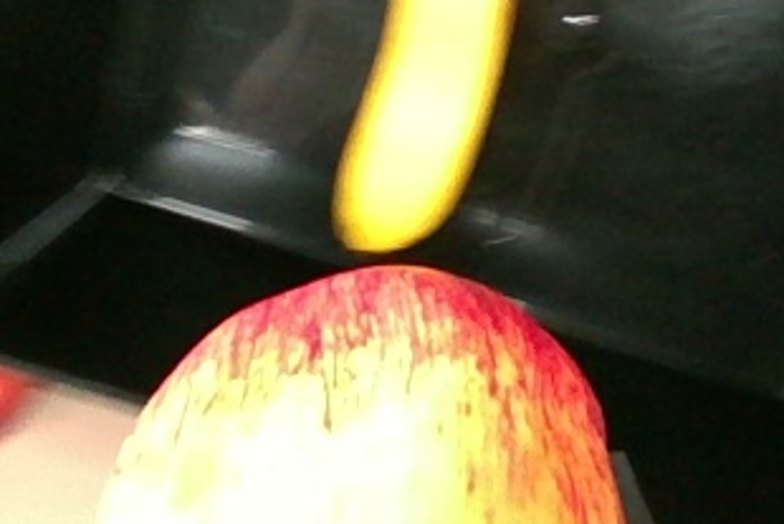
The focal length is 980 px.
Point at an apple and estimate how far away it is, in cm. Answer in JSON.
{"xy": [362, 520], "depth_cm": 10.0}
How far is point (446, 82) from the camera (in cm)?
30.3
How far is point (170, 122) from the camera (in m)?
0.35
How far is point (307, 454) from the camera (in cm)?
10.6
